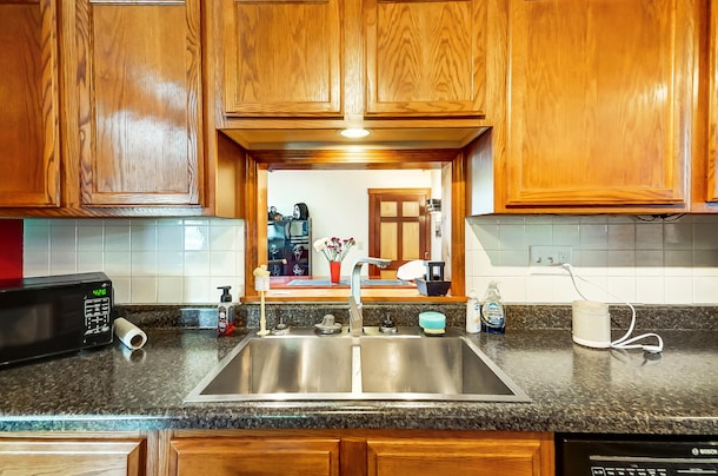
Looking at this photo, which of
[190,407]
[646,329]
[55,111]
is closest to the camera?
[190,407]

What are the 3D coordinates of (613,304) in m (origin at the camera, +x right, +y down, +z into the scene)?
(1.01, 0.26, 1.36)

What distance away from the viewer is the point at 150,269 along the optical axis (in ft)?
4.59

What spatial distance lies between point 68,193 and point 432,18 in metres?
1.26

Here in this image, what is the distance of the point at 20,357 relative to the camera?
39.3 inches

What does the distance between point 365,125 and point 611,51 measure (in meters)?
0.77

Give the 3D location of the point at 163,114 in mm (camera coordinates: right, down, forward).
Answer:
(-613, -384, 1058)

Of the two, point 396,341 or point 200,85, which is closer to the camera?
point 200,85

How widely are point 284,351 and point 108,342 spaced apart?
1.92ft

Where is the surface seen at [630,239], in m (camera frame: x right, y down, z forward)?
(1.09, 0.01, 1.38)

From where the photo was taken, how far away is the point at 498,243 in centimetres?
142

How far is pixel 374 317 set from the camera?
4.53ft

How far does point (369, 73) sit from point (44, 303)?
1236mm

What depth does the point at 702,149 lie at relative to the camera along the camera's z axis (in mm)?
1042

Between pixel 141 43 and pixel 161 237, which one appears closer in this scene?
pixel 141 43

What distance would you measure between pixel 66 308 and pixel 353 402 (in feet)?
3.23

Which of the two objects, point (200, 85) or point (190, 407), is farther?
point (200, 85)

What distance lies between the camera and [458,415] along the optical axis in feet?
2.49

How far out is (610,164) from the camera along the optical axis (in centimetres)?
105

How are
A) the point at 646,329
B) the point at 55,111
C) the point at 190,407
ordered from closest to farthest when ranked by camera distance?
the point at 190,407
the point at 55,111
the point at 646,329

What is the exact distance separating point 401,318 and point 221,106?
1.00m

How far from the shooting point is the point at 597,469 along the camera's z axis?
0.75 m

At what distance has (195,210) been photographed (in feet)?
3.55
